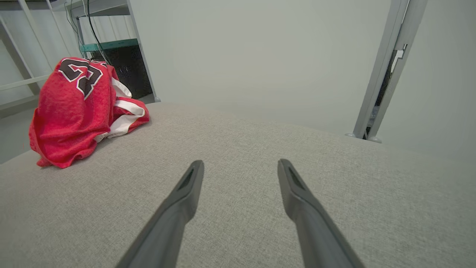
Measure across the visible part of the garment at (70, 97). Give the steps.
Real size ≈ 14.2 cm
Edges: (54, 69), (97, 144)
Apparent size = sqrt((97 - 54)^2 + (144 - 69)^2) = 86 px
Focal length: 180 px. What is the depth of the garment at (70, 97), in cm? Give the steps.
Depth = focal length * real size / apparent size = 180 * 14.2 / 86 = 29.7 cm
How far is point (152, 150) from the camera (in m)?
0.31
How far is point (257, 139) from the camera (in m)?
0.33
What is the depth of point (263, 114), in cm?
72.9
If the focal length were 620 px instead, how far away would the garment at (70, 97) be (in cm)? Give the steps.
Depth = focal length * real size / apparent size = 620 * 14.2 / 86 = 102.4 cm
